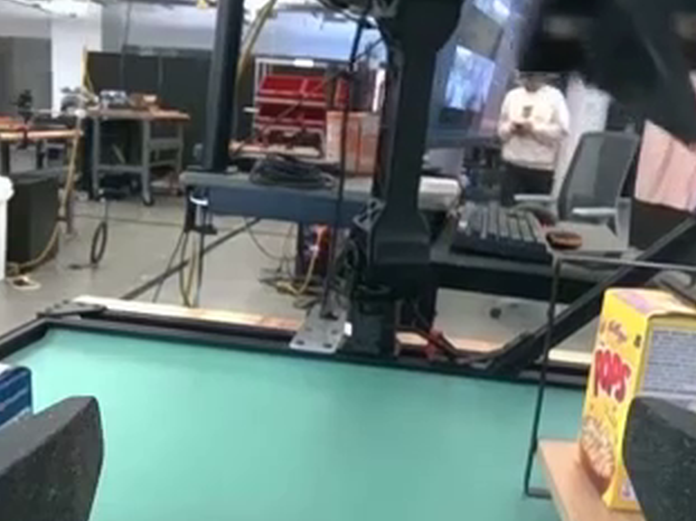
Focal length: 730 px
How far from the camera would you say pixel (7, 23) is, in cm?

523 cm.

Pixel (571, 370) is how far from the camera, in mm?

813 mm.

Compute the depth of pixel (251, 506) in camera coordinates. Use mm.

485 mm.

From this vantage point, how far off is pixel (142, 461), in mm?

531 mm.

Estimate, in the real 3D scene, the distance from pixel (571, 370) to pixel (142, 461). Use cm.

49 cm.

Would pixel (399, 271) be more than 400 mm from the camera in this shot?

Yes.

